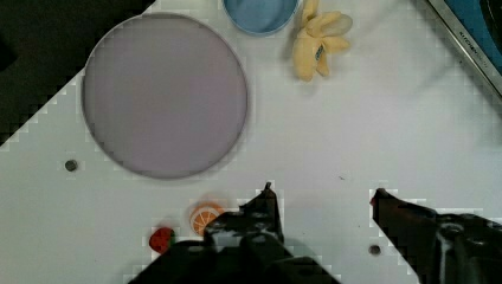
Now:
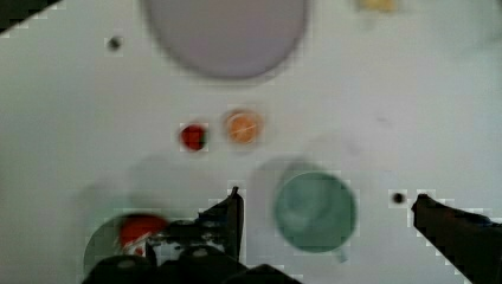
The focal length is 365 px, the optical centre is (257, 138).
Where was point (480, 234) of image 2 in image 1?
on the gripper
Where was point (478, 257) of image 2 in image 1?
on the gripper
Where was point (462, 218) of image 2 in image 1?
on the gripper
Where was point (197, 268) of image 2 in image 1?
on the gripper
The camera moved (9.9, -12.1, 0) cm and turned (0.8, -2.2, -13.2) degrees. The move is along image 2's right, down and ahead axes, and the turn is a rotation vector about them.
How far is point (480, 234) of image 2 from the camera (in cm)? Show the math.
In image 1: it moves with the camera, so can't triangulate
Depth ≈ 12.4 cm
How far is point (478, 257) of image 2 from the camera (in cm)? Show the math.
In image 1: it moves with the camera, so can't triangulate
Depth ≈ 12.5 cm
